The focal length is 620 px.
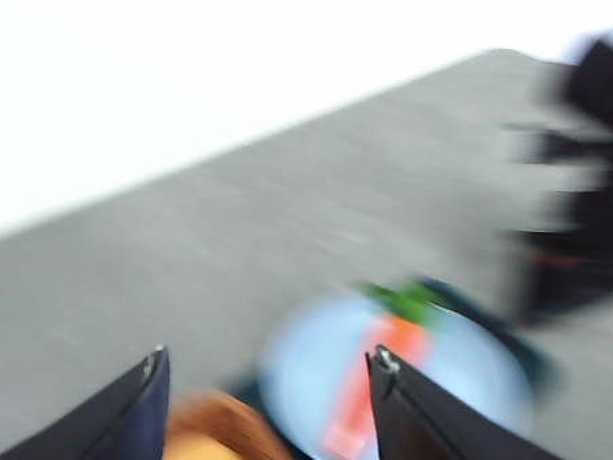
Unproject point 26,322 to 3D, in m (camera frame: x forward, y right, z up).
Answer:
(0.634, -0.293, -0.097)

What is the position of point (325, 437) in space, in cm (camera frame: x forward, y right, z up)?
(51.1, 1.6, -17.2)

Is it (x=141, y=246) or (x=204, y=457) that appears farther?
(x=141, y=246)

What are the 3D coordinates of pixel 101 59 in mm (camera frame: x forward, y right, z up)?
(731, -244, 203)

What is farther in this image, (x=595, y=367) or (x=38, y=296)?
(x=38, y=296)

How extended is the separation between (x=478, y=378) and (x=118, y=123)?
525mm

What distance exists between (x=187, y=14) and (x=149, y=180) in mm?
223

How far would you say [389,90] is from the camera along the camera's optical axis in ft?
3.41

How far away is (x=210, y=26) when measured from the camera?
80.1cm

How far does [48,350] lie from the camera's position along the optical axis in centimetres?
60.3

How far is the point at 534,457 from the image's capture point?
3.39 inches

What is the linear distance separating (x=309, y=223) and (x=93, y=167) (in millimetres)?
289

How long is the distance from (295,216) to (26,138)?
0.33m

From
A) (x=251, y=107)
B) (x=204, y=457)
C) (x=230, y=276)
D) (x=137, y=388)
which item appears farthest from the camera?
(x=251, y=107)

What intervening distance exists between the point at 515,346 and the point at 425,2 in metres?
0.63

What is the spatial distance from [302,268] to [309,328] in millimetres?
103

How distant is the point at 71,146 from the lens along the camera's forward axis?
2.487 ft

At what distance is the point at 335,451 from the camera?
0.50 m

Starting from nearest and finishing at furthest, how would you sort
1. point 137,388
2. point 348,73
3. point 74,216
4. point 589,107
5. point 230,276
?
point 137,388
point 589,107
point 230,276
point 74,216
point 348,73

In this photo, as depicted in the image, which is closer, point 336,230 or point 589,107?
point 589,107

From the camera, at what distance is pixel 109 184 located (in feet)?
2.67

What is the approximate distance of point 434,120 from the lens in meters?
0.95

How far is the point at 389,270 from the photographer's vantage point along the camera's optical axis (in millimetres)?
687
